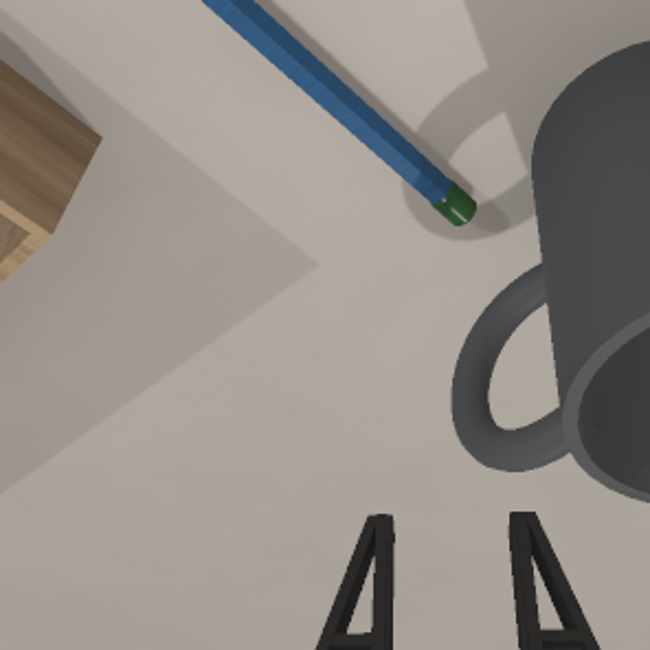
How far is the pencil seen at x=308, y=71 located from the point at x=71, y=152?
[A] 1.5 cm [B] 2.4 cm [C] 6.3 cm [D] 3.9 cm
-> C
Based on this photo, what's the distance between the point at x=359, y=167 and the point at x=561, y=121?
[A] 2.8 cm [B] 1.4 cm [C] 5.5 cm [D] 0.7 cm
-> C
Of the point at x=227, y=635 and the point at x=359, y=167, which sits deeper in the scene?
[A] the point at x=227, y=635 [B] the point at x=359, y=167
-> A
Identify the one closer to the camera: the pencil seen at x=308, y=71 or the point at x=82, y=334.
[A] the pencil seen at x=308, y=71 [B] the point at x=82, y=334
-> A
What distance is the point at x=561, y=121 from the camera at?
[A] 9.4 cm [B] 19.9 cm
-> B
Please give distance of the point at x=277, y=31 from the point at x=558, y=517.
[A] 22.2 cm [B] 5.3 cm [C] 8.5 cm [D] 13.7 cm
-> A
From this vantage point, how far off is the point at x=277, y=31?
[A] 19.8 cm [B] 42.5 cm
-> A
